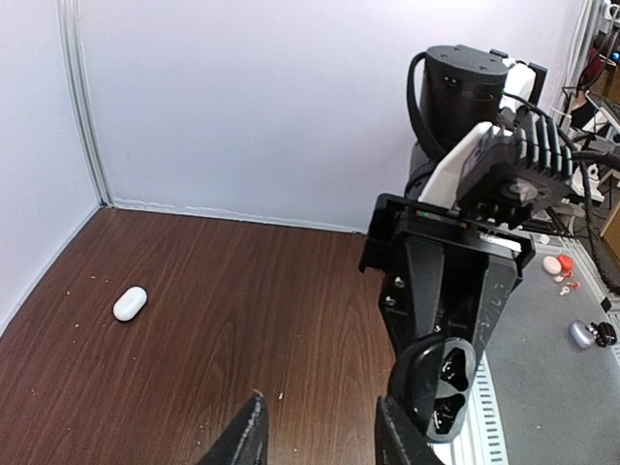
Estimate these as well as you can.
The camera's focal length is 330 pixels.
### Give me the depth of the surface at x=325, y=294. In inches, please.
21.2 inches

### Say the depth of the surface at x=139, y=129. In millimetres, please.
617 millimetres

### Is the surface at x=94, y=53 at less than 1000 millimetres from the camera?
yes

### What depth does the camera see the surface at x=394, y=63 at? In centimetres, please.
51.0 centimetres

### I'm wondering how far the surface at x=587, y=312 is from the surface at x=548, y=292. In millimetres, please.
111 millimetres

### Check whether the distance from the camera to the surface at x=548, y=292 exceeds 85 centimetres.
no

